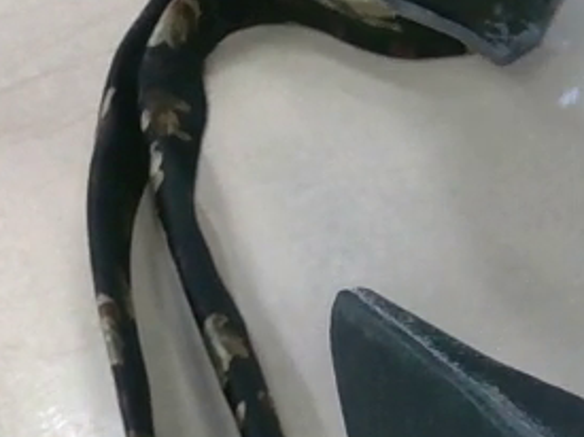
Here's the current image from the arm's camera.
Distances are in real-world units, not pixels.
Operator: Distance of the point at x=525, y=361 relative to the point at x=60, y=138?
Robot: 19.3 cm
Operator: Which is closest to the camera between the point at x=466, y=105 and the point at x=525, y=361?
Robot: The point at x=525, y=361
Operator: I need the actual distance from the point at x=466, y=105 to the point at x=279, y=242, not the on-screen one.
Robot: 7.5 cm
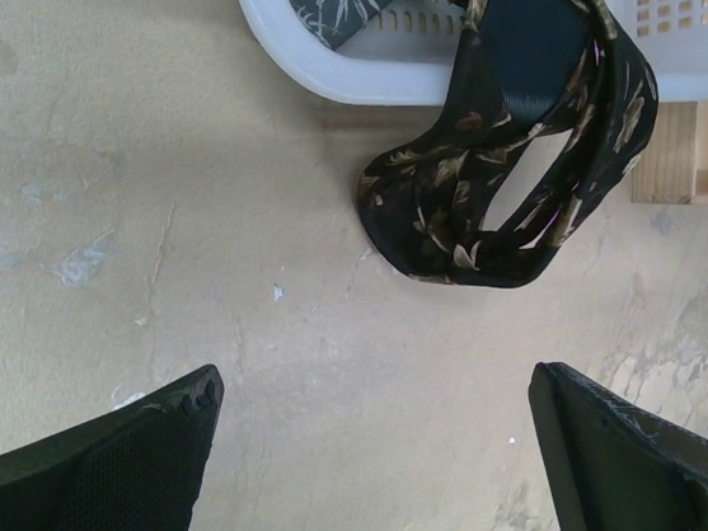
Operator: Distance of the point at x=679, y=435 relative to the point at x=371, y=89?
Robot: 13.3 cm
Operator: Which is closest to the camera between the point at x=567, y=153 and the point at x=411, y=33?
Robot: The point at x=567, y=153
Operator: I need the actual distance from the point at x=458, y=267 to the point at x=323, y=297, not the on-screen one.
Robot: 7.5 cm
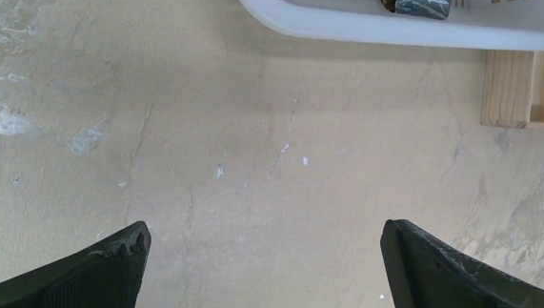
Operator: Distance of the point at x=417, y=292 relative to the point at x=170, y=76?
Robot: 19.9 cm
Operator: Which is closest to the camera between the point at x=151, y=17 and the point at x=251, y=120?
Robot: The point at x=151, y=17
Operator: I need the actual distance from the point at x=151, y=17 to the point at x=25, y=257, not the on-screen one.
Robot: 15.6 cm
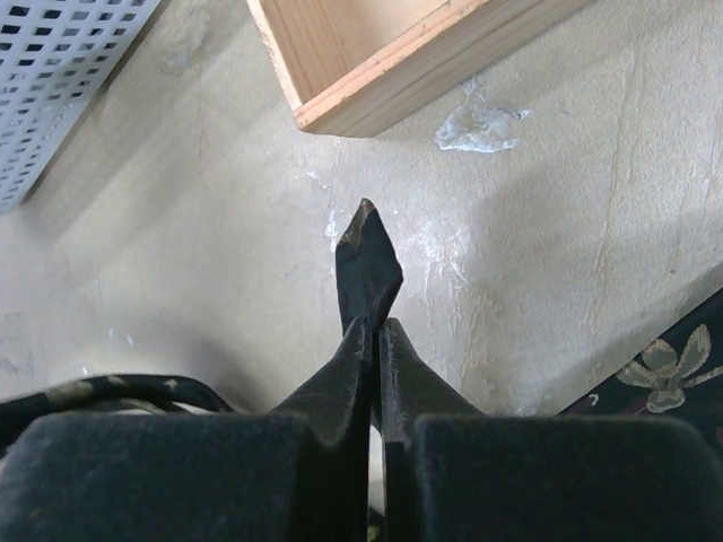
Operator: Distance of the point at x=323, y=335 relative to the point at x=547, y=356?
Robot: 10.8 cm
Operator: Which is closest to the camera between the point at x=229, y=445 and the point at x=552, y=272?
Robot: The point at x=229, y=445
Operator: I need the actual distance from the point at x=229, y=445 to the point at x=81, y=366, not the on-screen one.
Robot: 40.1 cm
